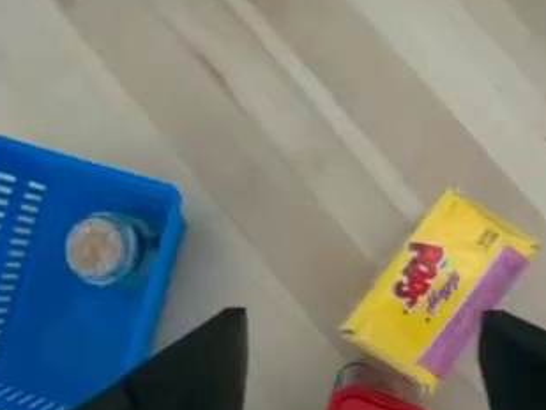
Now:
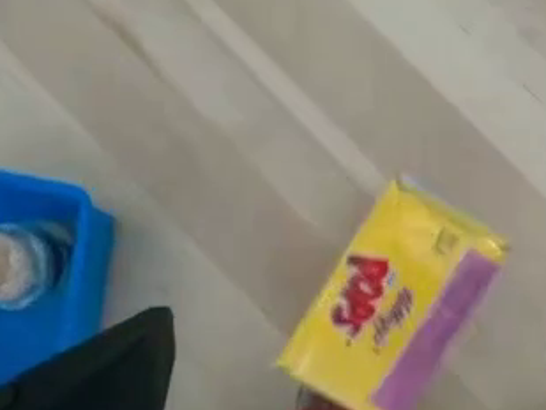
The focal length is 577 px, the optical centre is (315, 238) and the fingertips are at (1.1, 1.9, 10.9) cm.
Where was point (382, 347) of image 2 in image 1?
[433, 317]
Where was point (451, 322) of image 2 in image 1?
[488, 301]
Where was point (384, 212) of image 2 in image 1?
[440, 211]
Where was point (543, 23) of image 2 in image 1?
out of view
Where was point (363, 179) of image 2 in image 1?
[403, 205]
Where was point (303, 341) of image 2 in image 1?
[366, 310]
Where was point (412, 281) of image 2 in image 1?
[461, 266]
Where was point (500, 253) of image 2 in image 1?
[531, 251]
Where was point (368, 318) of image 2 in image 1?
[423, 293]
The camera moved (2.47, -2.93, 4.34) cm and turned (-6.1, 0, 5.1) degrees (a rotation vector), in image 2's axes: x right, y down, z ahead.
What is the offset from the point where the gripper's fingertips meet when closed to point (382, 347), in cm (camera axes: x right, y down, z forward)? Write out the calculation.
In image 1: (433, 317)
Lens distortion: small
Corrected for the turn = (433, 317) rotated by (6.1, 0, -5.1) degrees = (436, 244)
Disparity in y = 244 - 347 = -103 px
Pixels from centre = 244 - 238 = 6 px
Depth = (focal length * move down - pixels from centre * move ahead) / disparity = (577 * (-2.93) - 6 * 4.34) / (-103) = (-1690.61 - 26.04) / (-103) = -1716.65 / (-103) = 16.7 cm
Right of the camera = (x - centre x) * depth / focal length = (382 - 315) * 16.7 / 577 = 1.9 cm
Down from the camera = (y - centre y) * depth / focal length = (347 - 238) * 16.7 / 577 = 3.2 cm
Offset = (right, down, depth) - fingertips = (1.9, 3.2, 16.7) - (1.1, 1.9, 10.9) = (0.8, 1.3, 5.8) cm
Between the fingers? no
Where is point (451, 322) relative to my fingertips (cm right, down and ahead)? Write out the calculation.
In image 1: (488, 301)
Lens distortion: small
Corrected for the turn = (488, 301) rotated by (6.1, 0, -5.1) degrees = (489, 224)
Disparity in y = 224 - 322 = -98 px
Pixels from centre = 224 - 238 = -14 px
Depth = (focal length * move down - pixels from centre * move ahead) / disparity = (577 * (-2.93) - (-14) * 4.34) / (-98) = (-1690.61 - (-60.76)) / (-98) = -1629.85 / (-98) = 16.6 cm
Right of the camera = (x - centre x) * depth / focal length = (451 - 315) * 16.6 / 577 = 3.9 cm
Down from the camera = (y - centre y) * depth / focal length = (322 - 238) * 16.6 / 577 = 2.4 cm
Offset = (right, down, depth) - fingertips = (3.9, 2.4, 16.6) - (1.1, 1.9, 10.9) = (2.8, 0.5, 5.7) cm
Between the fingers? no
